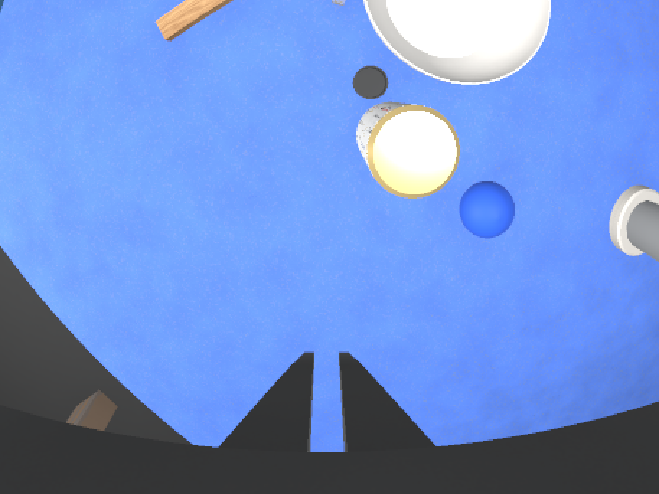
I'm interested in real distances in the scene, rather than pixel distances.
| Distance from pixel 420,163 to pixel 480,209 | 0.118 m |
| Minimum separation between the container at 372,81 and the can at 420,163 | 0.006 m |
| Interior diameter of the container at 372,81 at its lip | 0.030 m |
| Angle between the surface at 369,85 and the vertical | 90° |
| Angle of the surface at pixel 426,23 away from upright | 90° |
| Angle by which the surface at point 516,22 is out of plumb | 35° |
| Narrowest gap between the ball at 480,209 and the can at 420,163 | 0.057 m |
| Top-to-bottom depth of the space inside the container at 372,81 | 0.010 m |
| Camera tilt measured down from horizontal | 68° |
